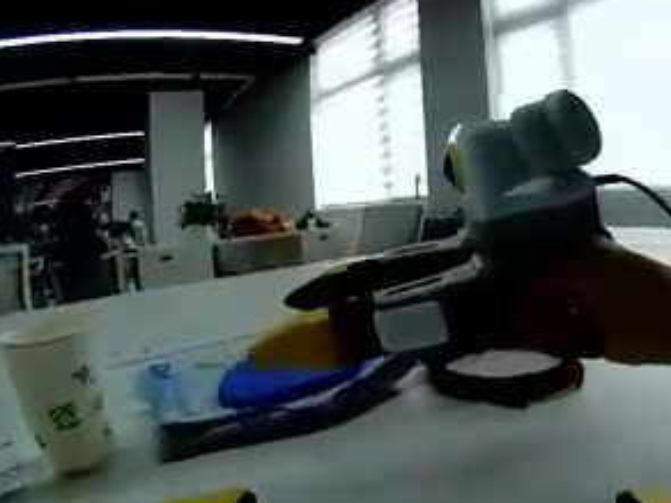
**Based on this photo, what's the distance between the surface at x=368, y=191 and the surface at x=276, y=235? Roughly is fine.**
roughly 1.2 m

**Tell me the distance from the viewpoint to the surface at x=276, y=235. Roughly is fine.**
roughly 3.6 m

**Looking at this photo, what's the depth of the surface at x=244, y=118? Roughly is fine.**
roughly 6.2 m

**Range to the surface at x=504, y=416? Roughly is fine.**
roughly 0.3 m

